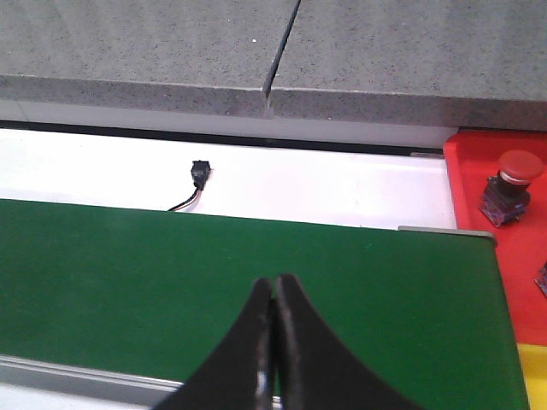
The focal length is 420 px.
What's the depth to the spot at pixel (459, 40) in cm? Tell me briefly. Around 51.6 centimetres.
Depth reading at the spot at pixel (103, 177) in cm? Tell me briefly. The depth is 53.3 centimetres.
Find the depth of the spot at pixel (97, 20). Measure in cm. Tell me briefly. Its depth is about 61.9 centimetres.
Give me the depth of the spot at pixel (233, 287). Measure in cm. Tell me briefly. 33.5 centimetres or so.
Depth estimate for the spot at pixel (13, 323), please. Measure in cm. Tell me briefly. I'd estimate 32.6 centimetres.
